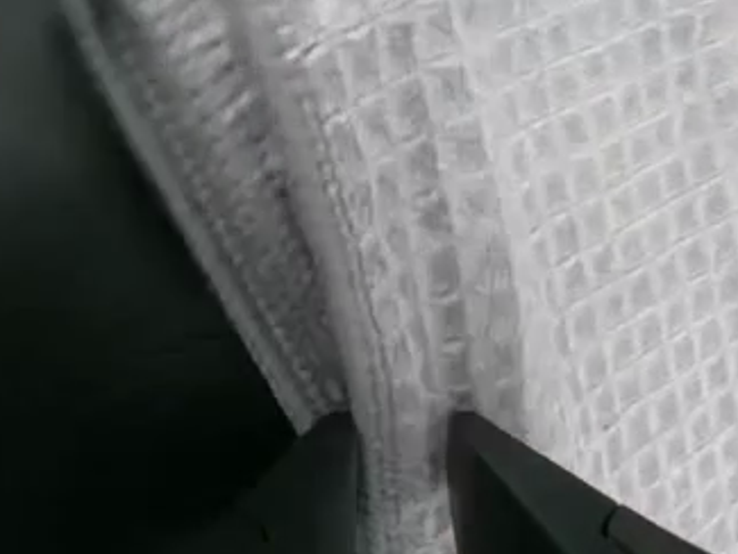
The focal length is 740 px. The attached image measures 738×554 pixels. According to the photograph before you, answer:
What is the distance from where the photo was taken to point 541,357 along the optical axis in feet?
0.380

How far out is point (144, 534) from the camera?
0.092 metres

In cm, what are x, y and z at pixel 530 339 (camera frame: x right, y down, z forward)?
(2.5, 1.0, 11.4)

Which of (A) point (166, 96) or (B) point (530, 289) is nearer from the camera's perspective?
(A) point (166, 96)

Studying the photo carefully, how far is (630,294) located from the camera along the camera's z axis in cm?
12.6

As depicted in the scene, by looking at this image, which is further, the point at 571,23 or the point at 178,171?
the point at 571,23

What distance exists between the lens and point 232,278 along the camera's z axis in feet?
0.320

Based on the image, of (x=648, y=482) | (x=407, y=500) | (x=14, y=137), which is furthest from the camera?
(x=648, y=482)

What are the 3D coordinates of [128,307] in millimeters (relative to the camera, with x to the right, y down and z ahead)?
(-30, 4, 91)

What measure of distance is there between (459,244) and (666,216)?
0.145 ft

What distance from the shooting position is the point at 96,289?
0.089 m

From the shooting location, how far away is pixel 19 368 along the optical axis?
8.4cm

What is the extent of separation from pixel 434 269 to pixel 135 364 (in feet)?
0.141

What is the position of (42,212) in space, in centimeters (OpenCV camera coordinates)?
(-3.8, -0.8, 8.5)

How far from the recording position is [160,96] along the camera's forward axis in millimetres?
92

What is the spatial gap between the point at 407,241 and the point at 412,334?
0.013 meters

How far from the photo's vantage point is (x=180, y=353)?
94 millimetres

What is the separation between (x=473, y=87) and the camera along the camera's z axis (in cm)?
11.0

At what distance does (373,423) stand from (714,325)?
7.2 cm

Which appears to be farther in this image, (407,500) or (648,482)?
(648,482)

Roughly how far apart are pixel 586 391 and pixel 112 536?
0.076 metres

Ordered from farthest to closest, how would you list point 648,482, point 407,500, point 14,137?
point 648,482
point 407,500
point 14,137

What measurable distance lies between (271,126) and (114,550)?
58 mm
